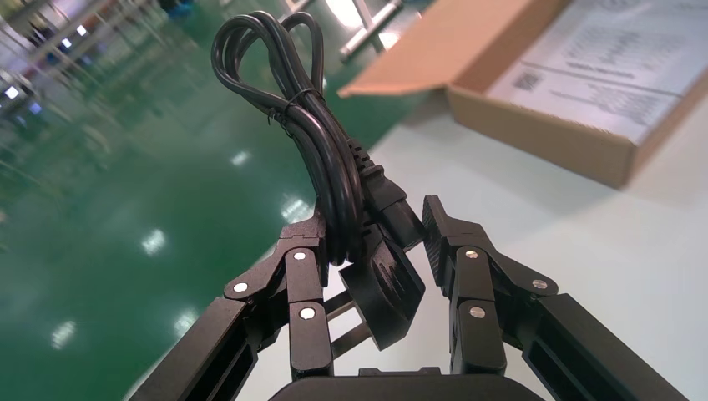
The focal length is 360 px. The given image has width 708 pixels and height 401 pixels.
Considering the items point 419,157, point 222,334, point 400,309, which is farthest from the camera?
point 419,157

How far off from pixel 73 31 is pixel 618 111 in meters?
5.40

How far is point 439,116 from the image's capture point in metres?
0.43

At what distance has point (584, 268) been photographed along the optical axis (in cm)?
26.4

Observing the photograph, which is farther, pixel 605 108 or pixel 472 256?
pixel 605 108

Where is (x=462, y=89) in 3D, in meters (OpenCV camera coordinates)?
(0.106, -0.114, 0.358)

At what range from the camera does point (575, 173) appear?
12.14 inches

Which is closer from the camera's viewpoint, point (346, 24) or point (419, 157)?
point (419, 157)

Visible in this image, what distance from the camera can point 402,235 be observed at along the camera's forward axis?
15.1cm

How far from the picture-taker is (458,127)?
40.2 cm

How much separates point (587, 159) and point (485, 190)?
0.09 metres

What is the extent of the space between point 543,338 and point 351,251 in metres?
0.07

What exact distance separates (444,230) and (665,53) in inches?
13.86

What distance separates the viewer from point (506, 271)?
11.4cm

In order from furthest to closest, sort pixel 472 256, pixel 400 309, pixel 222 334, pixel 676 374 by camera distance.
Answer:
1. pixel 676 374
2. pixel 400 309
3. pixel 472 256
4. pixel 222 334

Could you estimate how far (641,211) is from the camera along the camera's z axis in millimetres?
268

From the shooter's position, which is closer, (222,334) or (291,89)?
(222,334)

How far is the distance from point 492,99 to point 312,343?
1.011 feet

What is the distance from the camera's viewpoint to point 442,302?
0.972ft

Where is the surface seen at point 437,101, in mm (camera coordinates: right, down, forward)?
(101, -127, 445)

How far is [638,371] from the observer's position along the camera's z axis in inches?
3.07

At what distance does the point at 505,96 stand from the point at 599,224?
18.0cm

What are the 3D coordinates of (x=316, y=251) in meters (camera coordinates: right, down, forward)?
(-0.014, 0.017, 0.131)
